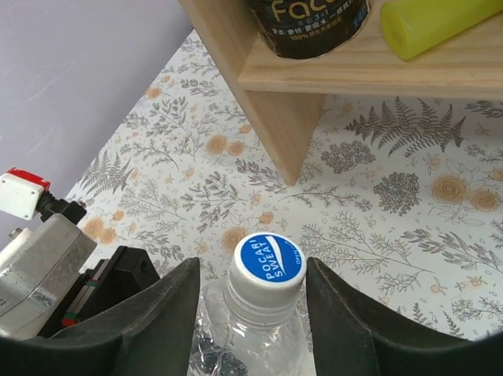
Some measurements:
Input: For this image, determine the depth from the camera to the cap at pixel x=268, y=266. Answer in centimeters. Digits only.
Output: 14.0
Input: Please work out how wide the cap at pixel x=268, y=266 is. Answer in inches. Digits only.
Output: 1.1
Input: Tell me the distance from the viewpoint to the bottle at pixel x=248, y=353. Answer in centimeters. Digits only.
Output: 15.9
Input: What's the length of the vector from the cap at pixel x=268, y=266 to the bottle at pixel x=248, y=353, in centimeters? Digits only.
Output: 4.6
